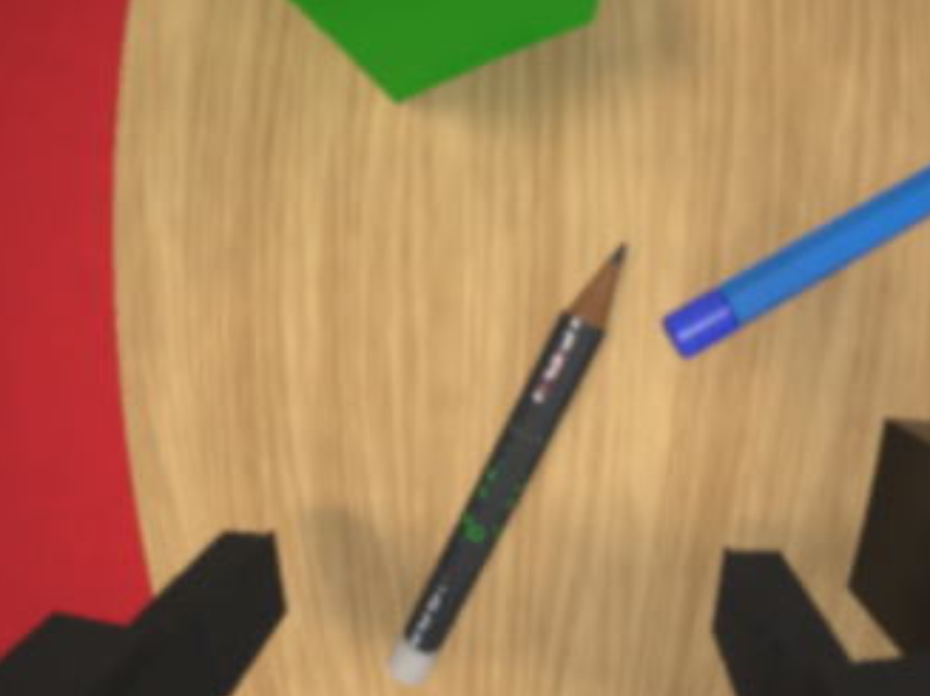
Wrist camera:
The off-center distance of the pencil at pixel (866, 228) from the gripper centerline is 3.0 inches right.
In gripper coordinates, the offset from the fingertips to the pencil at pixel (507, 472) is 0.1 inches right, 0.7 inches up and 0.6 inches forward.
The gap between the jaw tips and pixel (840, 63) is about 5.3 inches.
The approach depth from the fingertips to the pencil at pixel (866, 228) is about 0.7 inches.
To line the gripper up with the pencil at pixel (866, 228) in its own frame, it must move 2.8 inches up.
